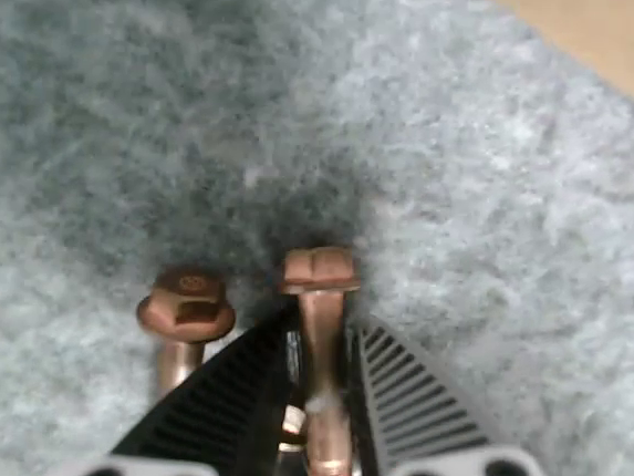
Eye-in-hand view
Depth reading at the copper-coloured bolt at pixel (322, 307) (centimeters)? Digits only.
10.4
From where this photo was taken, how far away is the grey worktop at pixel (502, 203) (centimeters)? Digits only.
11.4
I'm checking: pixel (437, 329) further than 6 centimeters from the camera? True or false?
True.
What's the depth to pixel (173, 308) (centimeters)? Digits only.
10.1
Guess how far pixel (601, 158) is from the lens. I need it in centimeters. Digits only.
11.4
